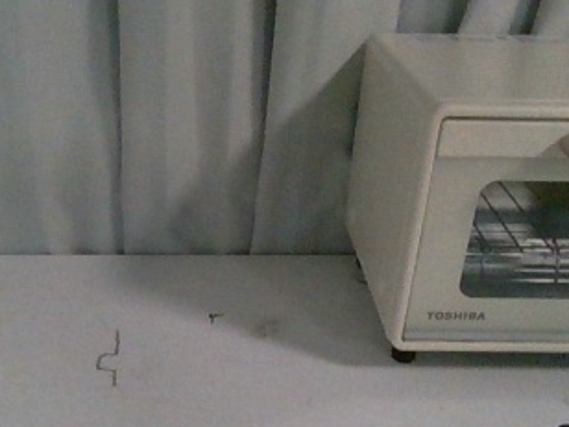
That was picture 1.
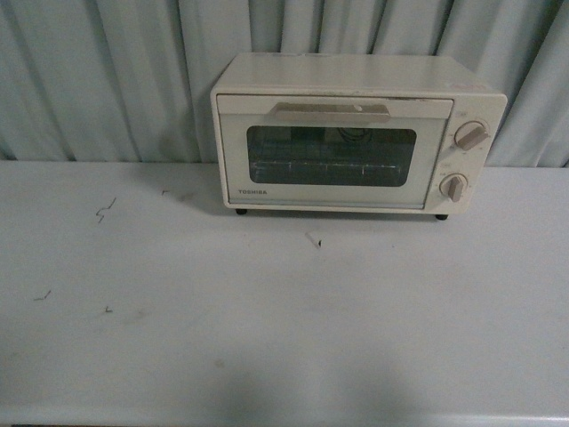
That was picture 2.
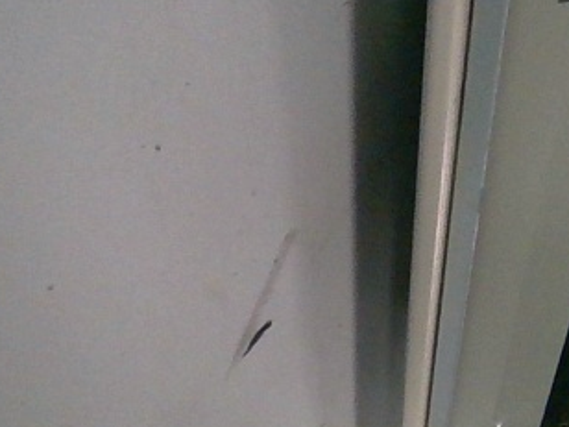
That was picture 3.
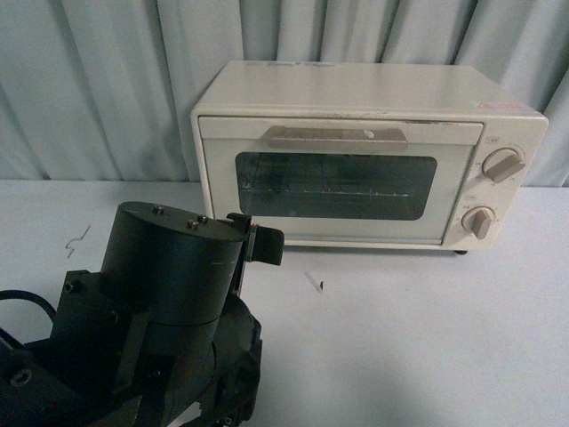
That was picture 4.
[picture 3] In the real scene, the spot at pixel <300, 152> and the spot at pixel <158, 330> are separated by 6 cm, point to point.
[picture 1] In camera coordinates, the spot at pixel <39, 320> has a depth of 56 cm.
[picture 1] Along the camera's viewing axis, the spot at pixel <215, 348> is 55 cm out.
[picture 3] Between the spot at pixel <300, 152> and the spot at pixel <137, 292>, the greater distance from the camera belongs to the spot at pixel <300, 152>.
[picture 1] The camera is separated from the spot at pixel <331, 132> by 63 cm.
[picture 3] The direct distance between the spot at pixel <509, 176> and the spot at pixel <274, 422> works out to 10 cm.
